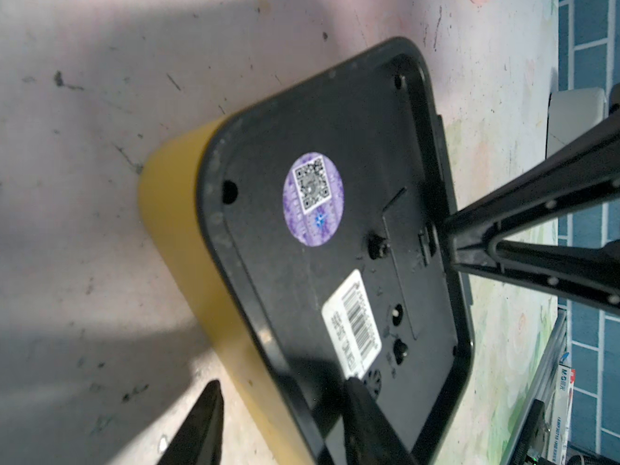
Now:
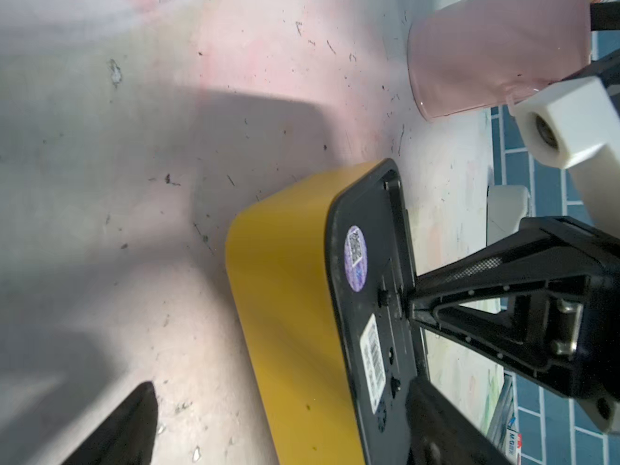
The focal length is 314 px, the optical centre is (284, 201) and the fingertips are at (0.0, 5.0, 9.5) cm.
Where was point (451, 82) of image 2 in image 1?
out of view
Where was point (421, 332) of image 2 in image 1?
[460, 279]
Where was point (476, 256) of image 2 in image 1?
[552, 160]
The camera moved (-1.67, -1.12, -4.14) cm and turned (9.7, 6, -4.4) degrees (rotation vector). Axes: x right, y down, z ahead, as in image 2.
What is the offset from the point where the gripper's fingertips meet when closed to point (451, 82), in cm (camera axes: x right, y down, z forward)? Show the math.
Same point in image 1: out of view, so can't triangulate
Estimated depth: about 26.2 cm
Right of the camera: about 14.1 cm
Down from the camera: about -9.4 cm
Offset = (right, down, depth) - fingertips = (14.1, -9.4, 26.2) - (0.0, 5.0, 9.5) = (14.1, -14.4, 16.7) cm
Between the fingers? no
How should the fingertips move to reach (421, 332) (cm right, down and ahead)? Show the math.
Same point in image 1: (460, 279)
Lens distortion: small, but non-square pixels can throw off triangulation
Estimated depth: about 16.4 cm
Right of the camera: about 7.2 cm
Down from the camera: about 6.4 cm
Offset = (right, down, depth) - fingertips = (7.2, 6.4, 16.4) - (0.0, 5.0, 9.5) = (7.2, 1.4, 6.9) cm
Between the fingers? no
